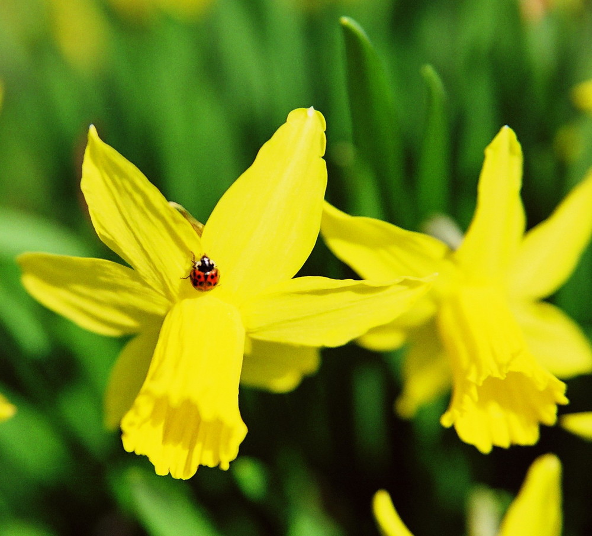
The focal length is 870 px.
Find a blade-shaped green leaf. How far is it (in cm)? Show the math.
Position in the image: (376, 121)
Endpoints: (349, 18), (401, 224)
Span in pixels = √((401 − 349)² + (224 − 18)²) = 212 px
Actual span ≈ 4.3 cm
Distance from the camera = focal length × actual span / span in pixels = 870 × 4.3 / 212 = 17.6 cm
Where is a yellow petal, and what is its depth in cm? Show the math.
Position in the image: (271, 209)
Endpoints: (232, 293), (317, 112)
Span in pixels = √((317 − 232)² + (293 − 112)²) = 200 px
Actual span ≈ 3.7 cm
Distance from the camera = focal length × actual span / span in pixels = 870 × 3.7 / 200 = 16.1 cm
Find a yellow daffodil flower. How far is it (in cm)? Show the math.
Position in the image: (217, 318)
Endpoints: (108, 389), (324, 194)
Span in pixels = √((324 − 108)² + (389 − 194)²) = 291 px
Actual span ≈ 5.5 cm
Distance from the camera = focal length × actual span / span in pixels = 870 × 5.5 / 291 = 16.4 cm
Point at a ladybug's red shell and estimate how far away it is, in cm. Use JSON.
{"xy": [204, 274], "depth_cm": 16.1}
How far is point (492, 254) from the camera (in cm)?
18.3
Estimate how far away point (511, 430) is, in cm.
17.6
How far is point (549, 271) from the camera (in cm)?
19.4
